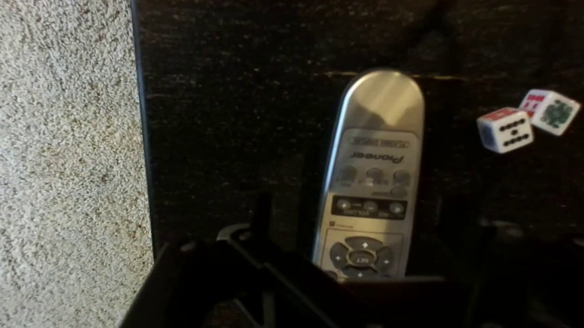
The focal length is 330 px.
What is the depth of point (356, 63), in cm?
16.2
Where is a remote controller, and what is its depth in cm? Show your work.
Location: (370, 190)
Edge pixels: (326, 169), (417, 183)
Apparent size = √((417 − 326)² + (183 − 169)²) = 92 px
Real size ≈ 4.2 cm
Distance = focal length × real size ÷ apparent size = 330 × 4.2 ÷ 92 = 15.1 cm
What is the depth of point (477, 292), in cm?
7.9
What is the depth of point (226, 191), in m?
0.182
